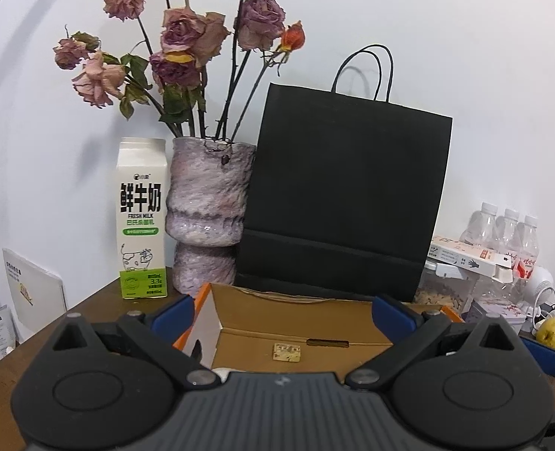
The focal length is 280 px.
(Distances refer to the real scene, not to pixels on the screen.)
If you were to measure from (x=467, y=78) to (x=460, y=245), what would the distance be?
0.308 m

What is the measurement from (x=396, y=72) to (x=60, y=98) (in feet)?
2.529

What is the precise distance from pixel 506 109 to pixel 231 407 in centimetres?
60.7

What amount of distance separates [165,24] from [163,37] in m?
0.019

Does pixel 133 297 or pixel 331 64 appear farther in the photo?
pixel 331 64

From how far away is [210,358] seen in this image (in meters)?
0.273

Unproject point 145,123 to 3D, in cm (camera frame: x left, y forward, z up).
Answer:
(26.2, 48.0, 20.0)

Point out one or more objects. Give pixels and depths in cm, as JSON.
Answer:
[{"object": "open cardboard box", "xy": [285, 337], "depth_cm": 33.9}]

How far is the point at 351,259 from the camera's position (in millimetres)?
356

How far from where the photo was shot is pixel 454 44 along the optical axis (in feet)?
1.172

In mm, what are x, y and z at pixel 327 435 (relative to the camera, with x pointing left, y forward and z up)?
(-9, 41, -39)

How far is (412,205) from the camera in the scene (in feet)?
1.073

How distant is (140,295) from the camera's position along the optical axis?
372 mm

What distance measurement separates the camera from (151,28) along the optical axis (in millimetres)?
428

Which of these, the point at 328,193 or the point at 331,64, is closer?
the point at 328,193

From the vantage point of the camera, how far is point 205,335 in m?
0.273

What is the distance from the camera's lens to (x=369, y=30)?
38.2cm

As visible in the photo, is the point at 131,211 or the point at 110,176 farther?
the point at 110,176
